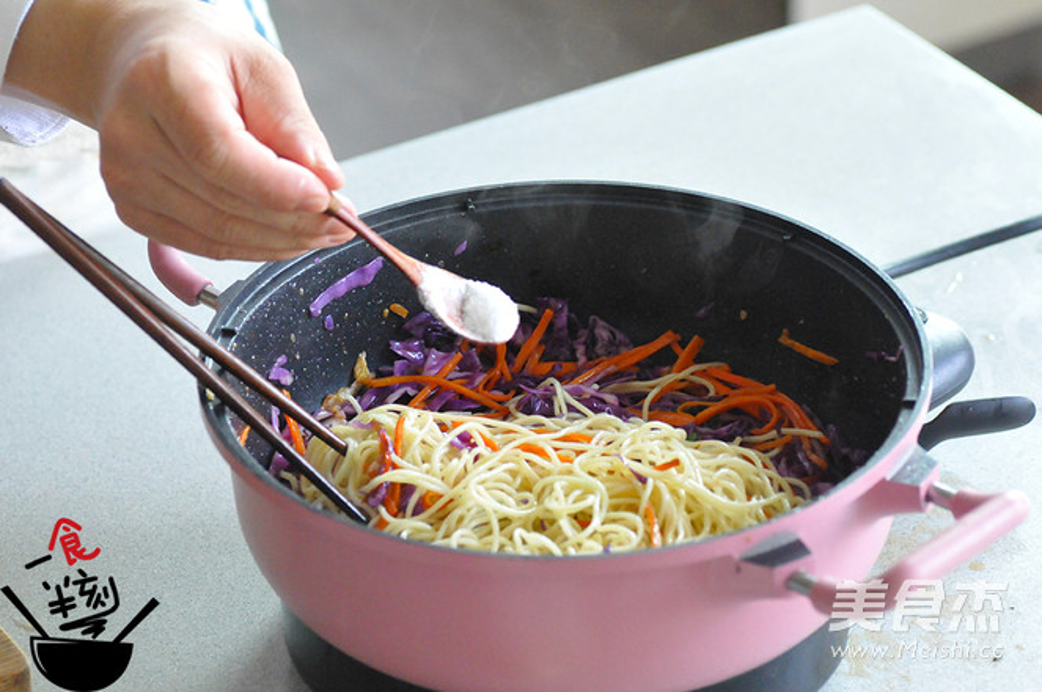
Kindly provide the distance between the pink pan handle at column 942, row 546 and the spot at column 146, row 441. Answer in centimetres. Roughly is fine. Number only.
45
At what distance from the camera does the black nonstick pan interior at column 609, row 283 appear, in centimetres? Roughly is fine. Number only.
86
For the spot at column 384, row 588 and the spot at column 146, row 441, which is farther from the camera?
spot at column 146, row 441
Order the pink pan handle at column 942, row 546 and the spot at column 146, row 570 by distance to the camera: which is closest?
pink pan handle at column 942, row 546
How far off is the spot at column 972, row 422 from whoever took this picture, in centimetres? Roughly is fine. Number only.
76
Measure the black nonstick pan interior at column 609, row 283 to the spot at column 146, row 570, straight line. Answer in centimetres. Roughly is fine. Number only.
27
